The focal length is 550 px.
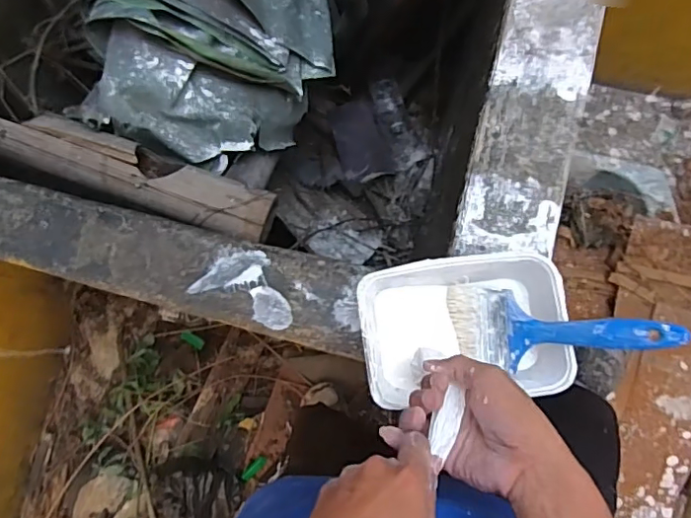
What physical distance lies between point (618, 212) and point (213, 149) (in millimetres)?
956

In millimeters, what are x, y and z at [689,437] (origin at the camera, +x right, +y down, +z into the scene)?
(707, 368, 1196)

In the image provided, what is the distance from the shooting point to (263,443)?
49.76 inches

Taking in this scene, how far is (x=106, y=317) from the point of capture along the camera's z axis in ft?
4.299

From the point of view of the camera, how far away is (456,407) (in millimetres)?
425

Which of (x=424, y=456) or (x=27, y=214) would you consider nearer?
(x=424, y=456)

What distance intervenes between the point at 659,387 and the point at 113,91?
1.184 m

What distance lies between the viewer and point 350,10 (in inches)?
40.46

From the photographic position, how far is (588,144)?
4.224 ft

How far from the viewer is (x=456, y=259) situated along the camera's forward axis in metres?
0.506

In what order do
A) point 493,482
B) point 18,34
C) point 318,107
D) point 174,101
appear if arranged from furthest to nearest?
point 318,107 > point 18,34 > point 174,101 > point 493,482

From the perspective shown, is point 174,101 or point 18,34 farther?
point 18,34

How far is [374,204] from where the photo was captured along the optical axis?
1289mm

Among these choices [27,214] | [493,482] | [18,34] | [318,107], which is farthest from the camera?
[318,107]

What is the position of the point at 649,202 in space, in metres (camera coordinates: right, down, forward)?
(0.669, -0.126, 1.264)

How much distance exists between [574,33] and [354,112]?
718 mm

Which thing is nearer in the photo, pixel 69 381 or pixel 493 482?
pixel 493 482

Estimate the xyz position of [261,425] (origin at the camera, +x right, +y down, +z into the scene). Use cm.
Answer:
(-19.6, 38.3, 126.7)

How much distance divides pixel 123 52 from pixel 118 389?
0.887 meters

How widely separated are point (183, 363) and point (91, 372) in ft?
0.727

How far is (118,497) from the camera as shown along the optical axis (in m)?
1.224

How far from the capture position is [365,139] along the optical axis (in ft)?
4.162

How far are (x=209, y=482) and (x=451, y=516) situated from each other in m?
0.849
